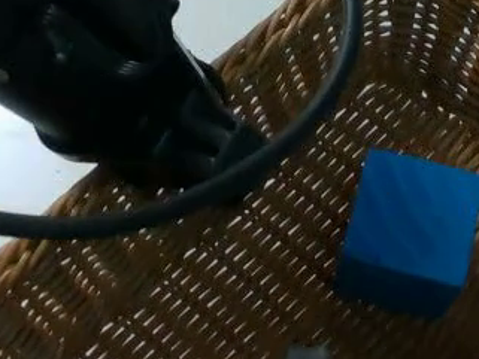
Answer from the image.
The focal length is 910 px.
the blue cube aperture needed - 0.052 m
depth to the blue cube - 0.380 m
